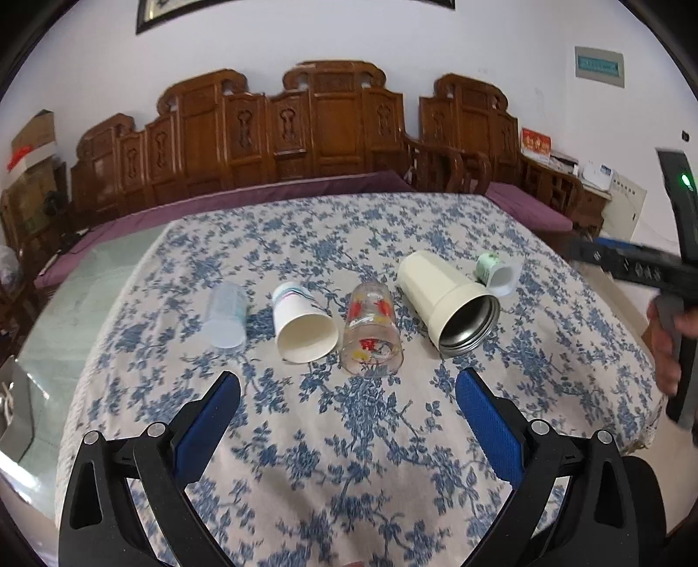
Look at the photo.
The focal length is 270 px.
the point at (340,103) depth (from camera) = 42.8 in
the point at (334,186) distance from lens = 43.5 in
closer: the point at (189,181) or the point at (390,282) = The point at (390,282)
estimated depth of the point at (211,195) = 44.8 in
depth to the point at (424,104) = 44.7 in
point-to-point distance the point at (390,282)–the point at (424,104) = 50.8 in
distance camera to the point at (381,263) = 18.0 in
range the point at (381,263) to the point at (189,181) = 48.8 in
